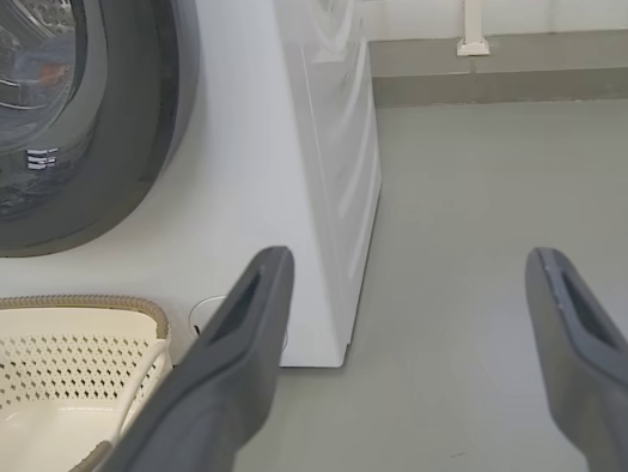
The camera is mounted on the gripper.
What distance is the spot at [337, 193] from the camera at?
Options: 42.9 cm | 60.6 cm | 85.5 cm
60.6 cm
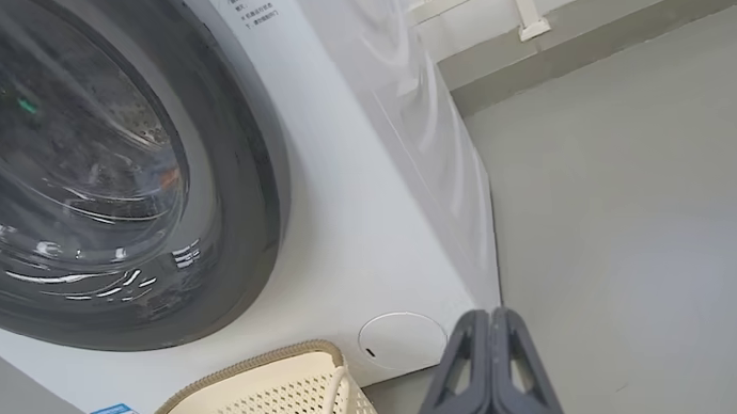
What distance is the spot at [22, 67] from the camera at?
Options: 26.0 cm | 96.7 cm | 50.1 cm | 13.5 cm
50.1 cm
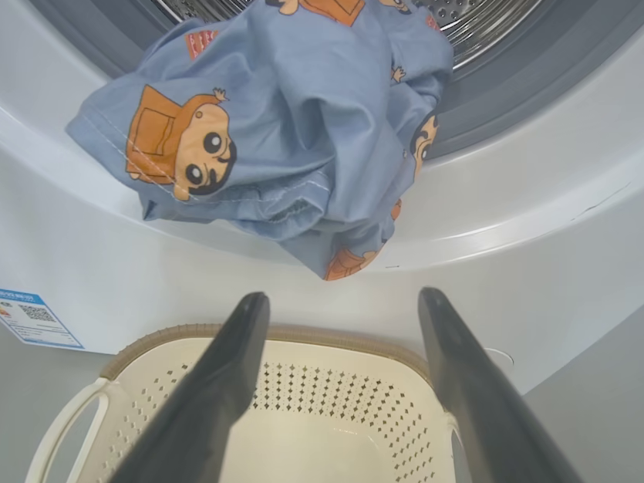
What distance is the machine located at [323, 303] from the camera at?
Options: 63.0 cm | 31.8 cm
31.8 cm
